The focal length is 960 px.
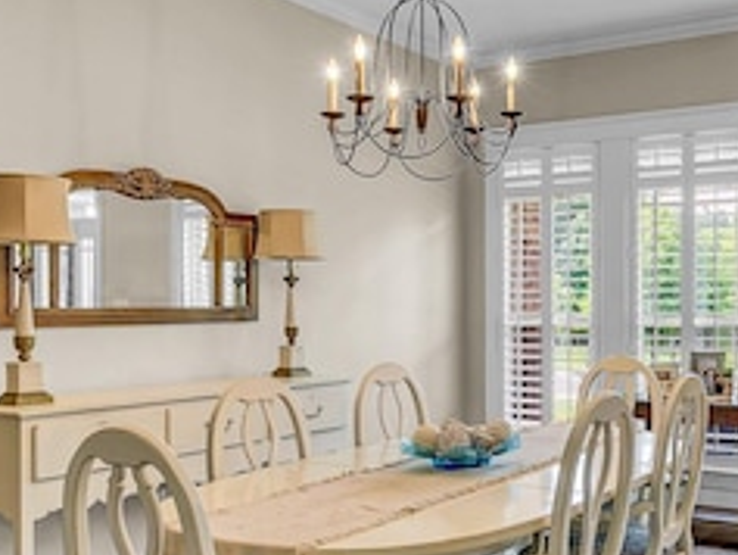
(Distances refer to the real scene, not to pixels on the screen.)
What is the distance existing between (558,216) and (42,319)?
10.4 ft

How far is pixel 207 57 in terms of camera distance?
190 inches

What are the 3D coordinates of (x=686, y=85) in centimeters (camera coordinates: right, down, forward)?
(190, -115, 550)

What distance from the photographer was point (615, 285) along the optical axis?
5.69m

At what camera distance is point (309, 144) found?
5.34 m

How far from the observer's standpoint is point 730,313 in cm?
526

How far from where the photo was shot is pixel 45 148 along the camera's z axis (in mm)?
4173

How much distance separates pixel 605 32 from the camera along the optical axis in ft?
18.8

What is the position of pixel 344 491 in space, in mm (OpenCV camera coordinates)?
(-51, 592, 2704)

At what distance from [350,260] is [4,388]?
209 centimetres

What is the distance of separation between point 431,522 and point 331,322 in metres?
3.14

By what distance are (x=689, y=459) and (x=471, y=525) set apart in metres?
1.02

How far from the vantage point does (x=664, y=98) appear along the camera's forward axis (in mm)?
5575

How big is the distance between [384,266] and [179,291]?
1541 mm

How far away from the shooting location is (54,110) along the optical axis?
13.8 feet

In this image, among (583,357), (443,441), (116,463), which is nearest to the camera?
(116,463)

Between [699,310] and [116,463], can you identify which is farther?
[699,310]

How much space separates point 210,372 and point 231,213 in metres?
0.78

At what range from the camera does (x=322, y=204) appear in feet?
17.8

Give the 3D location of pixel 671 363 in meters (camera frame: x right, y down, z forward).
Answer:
(1.81, 0.51, 5.48)

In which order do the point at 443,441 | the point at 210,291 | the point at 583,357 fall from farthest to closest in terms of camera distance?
the point at 583,357 > the point at 210,291 > the point at 443,441

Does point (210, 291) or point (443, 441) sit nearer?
point (443, 441)

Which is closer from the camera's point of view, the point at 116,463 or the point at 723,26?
the point at 116,463
